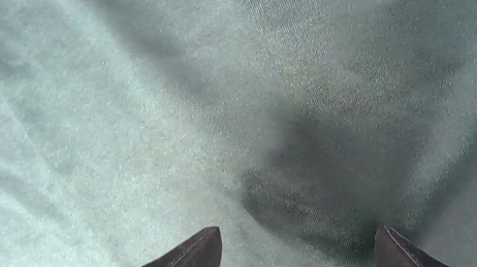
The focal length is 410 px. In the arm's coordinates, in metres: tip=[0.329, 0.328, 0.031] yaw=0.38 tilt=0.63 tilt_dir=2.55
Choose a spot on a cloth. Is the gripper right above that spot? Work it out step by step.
Cloth: pixel (294, 91)
Going straight down, the gripper lands at: (312, 218)
Error right in the image ≈ -0.007 m
Error up in the image ≈ 0.051 m
Image right, in the arm's axes = (cos(yaw), sin(yaw)) = (cos(0.38), sin(0.38)) = (0.929, 0.371)
Image up, in the arm's axes = (-sin(yaw), cos(yaw)) = (-0.371, 0.929)
Move = error right * image right + error up * image up = -0.007 * (0.929, 0.371) + 0.051 * (-0.371, 0.929) = (-0.025, 0.045) m
Goal = tip + move = (0.329, 0.328) + (-0.025, 0.045) = (0.304, 0.373) m
Distance to move = sqrt((-0.025)^2 + 0.045^2) = 0.051 m
Lined up (within 0.02 m)? 0.051 >= 0.02, so no
